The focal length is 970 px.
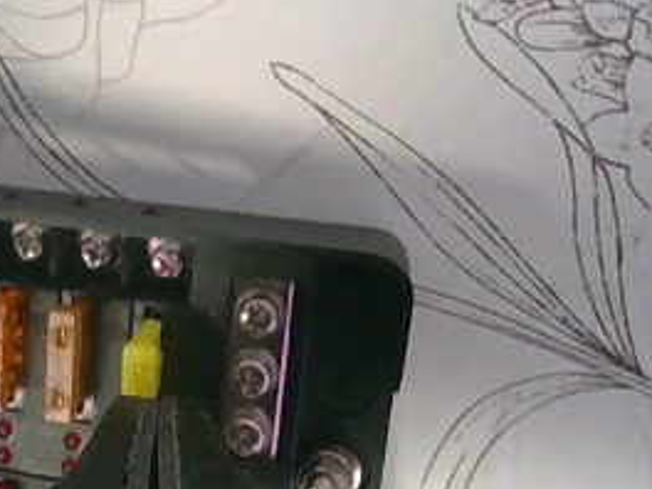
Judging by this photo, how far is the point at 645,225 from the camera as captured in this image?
0.571ft

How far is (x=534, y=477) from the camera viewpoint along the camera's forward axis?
0.182 metres

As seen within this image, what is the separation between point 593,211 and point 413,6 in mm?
46

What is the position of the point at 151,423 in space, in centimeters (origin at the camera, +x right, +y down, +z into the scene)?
(-2.3, 2.3, 12.5)

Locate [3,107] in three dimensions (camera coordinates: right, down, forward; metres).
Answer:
(-0.061, -0.026, 0.179)

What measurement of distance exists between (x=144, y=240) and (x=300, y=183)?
0.103 ft

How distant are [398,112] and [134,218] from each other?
0.162 ft

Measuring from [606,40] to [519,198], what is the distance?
2.9 centimetres

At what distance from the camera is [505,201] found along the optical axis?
17.5 centimetres

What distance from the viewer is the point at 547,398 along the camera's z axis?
17.9 cm

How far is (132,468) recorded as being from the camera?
0.106m

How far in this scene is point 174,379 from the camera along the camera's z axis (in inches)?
6.41

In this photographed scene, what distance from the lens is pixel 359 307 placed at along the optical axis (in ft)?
0.533

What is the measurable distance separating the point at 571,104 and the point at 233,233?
0.061 metres

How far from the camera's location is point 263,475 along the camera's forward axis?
6.40 inches

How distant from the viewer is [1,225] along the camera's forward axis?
6.42 inches

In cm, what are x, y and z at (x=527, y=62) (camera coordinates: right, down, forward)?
(3.3, -3.0, 17.2)

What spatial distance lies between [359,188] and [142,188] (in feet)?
0.131
